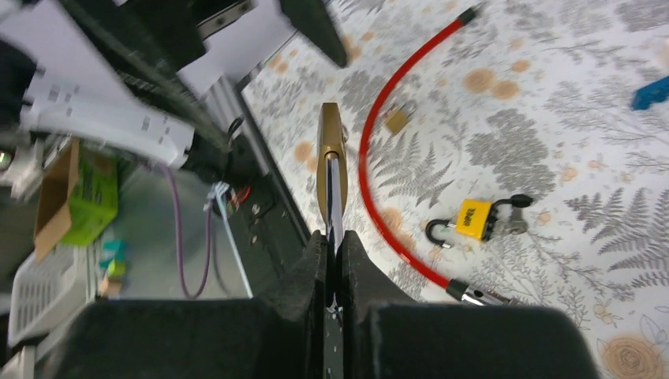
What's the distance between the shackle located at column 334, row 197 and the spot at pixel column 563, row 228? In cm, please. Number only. 34.8
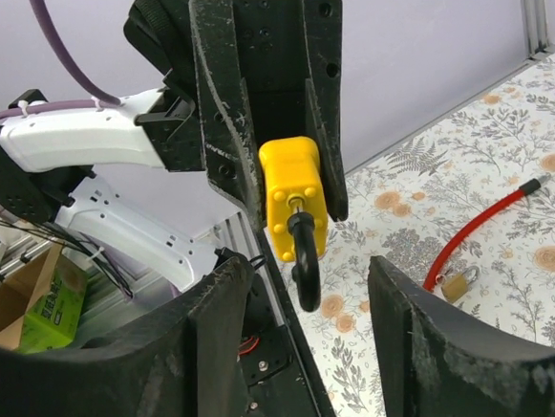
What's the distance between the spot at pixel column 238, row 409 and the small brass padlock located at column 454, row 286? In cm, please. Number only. 33.4
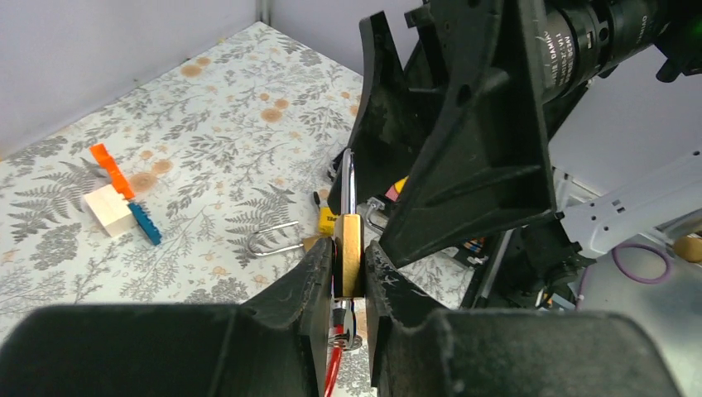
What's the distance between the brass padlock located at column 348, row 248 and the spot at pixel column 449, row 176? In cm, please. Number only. 5.3
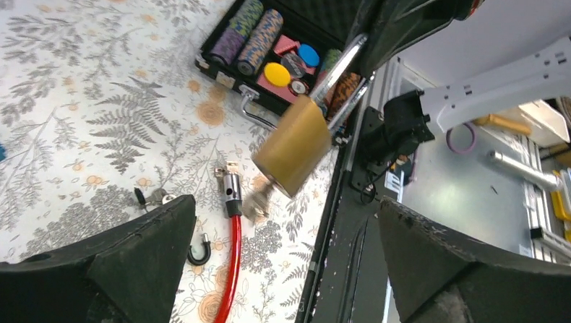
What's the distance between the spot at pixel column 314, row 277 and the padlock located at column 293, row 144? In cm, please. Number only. 36.1
